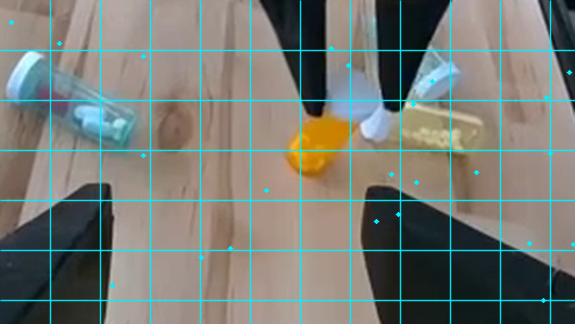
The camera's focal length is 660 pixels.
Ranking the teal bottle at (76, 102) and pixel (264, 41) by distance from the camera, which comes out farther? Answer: pixel (264, 41)
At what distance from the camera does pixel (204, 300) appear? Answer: 0.297 m
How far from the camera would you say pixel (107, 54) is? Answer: 0.346 m
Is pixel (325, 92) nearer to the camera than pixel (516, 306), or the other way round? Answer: pixel (516, 306)
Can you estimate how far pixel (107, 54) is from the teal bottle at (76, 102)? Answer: 0.040 m
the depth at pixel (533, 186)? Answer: 0.396 m
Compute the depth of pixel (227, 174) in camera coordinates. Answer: 0.334 m
